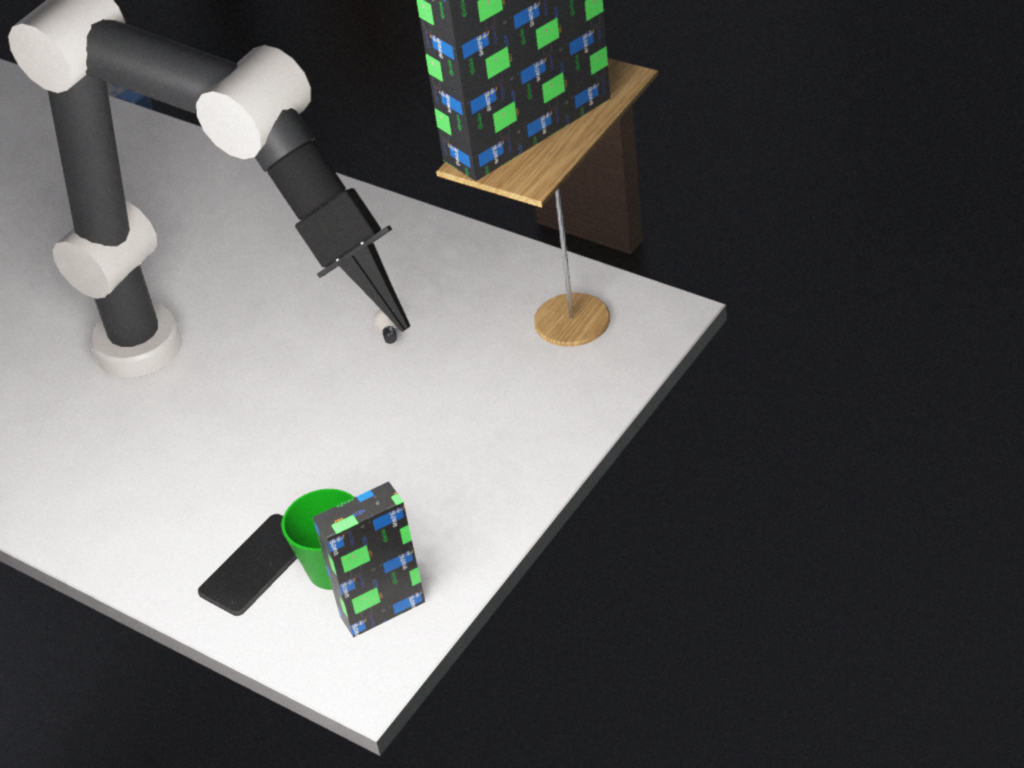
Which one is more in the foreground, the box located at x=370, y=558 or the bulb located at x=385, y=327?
the box
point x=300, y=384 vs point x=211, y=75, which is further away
point x=300, y=384
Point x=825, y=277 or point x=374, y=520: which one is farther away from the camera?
point x=825, y=277
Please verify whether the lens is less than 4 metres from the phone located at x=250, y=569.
yes
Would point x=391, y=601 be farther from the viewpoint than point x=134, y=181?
no
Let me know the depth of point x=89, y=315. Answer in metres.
2.48 metres
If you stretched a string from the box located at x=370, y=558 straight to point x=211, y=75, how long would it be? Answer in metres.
0.55 metres
